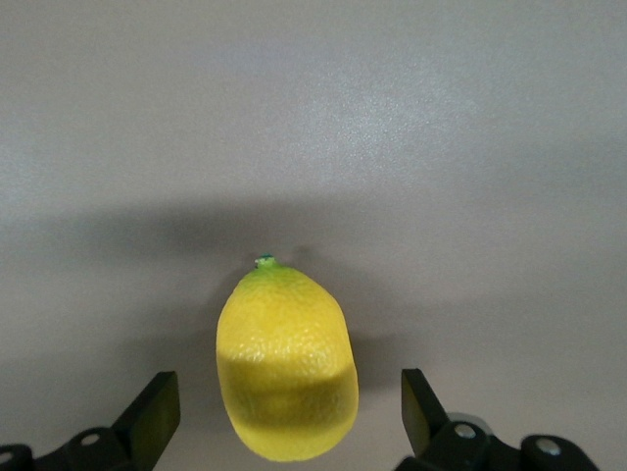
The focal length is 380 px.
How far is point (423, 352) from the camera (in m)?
0.21
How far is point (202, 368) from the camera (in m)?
0.20
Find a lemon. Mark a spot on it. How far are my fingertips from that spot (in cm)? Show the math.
Where the fingertips would meet: pixel (290, 375), depth: about 16.4 cm
Lemon: pixel (284, 353), depth: about 14.6 cm
Ahead = object depth - fingertip depth = 14.6 - 16.4 = -1.8 cm
Right of the fingertips: about -0.1 cm
Down from the fingertips: about -1.5 cm
Distance = sqrt(ahead^2 + right^2 + down^2) = sqrt((-1.8)^2 + (-0.1)^2 + (-1.5)^2) = 2.3 cm
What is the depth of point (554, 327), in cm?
20.6
